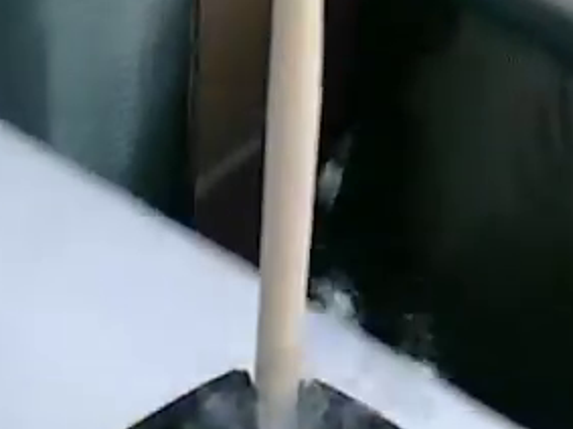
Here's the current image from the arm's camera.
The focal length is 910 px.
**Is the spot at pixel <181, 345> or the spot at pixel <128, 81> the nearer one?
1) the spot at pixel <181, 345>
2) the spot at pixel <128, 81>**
1

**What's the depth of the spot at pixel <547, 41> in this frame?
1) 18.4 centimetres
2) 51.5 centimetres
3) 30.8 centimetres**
2

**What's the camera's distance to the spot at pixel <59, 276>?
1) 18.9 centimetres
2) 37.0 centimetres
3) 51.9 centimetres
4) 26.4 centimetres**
3

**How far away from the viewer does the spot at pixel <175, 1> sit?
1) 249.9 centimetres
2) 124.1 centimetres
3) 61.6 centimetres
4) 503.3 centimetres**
2

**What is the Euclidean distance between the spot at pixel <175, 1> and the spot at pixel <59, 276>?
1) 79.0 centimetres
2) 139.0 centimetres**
1

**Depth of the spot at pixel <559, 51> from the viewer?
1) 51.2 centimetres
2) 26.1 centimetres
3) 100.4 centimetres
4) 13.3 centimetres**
1

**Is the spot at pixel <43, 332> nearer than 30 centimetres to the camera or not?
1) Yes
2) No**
2

